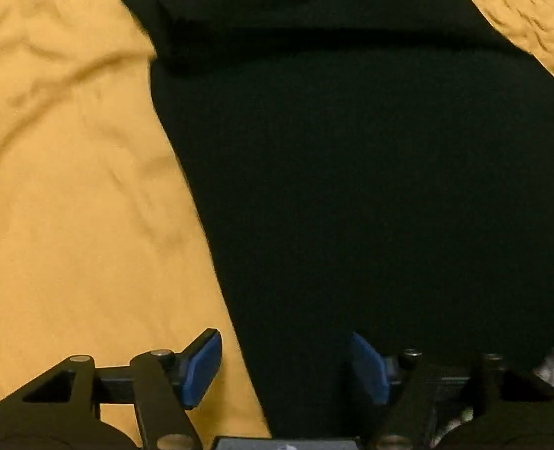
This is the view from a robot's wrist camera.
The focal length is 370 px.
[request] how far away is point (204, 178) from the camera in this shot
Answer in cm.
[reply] 24.0 centimetres.
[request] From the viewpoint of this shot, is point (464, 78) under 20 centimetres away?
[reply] No.
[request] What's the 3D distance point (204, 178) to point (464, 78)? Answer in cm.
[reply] 30.7 centimetres.
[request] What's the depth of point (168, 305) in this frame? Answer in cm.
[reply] 21.5 centimetres.
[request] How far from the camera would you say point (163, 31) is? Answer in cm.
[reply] 32.8 centimetres.
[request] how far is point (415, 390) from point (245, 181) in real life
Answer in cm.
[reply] 18.7 centimetres.
